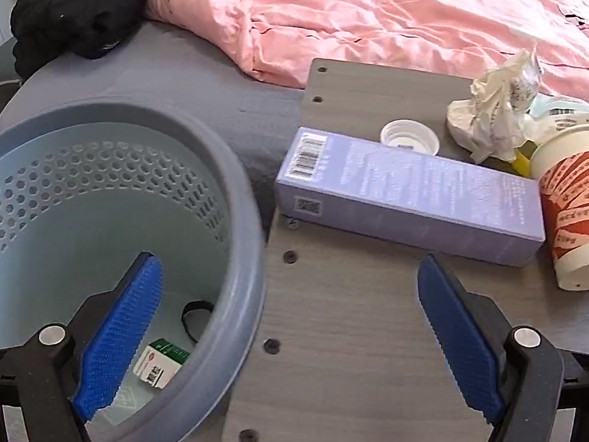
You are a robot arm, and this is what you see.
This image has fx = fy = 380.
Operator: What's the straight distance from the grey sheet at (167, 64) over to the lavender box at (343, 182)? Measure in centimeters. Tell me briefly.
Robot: Looks like 48.1 cm.
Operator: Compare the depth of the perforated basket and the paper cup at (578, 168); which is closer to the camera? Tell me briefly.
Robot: The paper cup.
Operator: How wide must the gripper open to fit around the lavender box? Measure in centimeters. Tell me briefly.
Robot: I'd estimate 4.9 cm.
